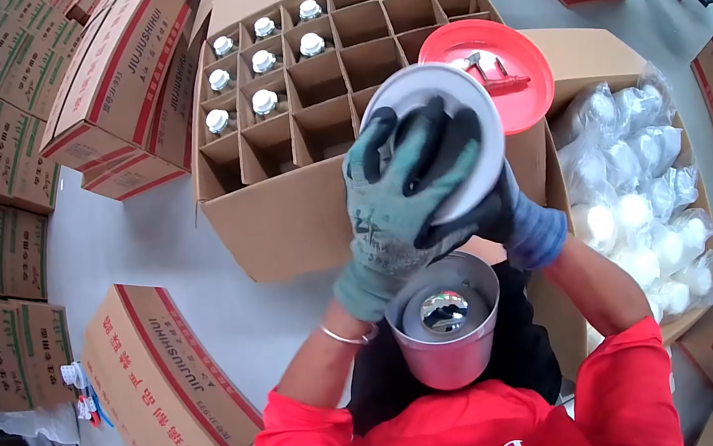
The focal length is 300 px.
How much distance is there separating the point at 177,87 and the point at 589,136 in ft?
4.55

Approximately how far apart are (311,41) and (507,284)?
22.46 inches

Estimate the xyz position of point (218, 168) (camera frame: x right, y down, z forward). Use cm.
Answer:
(-30.9, -11.7, 61.8)

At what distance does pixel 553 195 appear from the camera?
52.1 centimetres

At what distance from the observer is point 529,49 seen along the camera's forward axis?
400 mm

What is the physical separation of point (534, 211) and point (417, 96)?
0.453ft

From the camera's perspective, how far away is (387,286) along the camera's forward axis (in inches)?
10.05

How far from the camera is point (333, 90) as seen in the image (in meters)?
0.57

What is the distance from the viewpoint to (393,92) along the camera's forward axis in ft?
0.77

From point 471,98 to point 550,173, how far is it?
43.5 cm

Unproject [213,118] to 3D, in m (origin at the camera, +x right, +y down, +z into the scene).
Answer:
(-0.302, -0.210, 0.555)

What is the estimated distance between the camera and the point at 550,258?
22.9 cm

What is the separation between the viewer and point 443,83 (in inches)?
8.03

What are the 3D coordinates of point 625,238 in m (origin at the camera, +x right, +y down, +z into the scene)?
(0.612, 0.051, 0.488)

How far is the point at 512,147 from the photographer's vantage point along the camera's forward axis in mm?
469

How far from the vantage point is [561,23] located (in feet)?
2.94
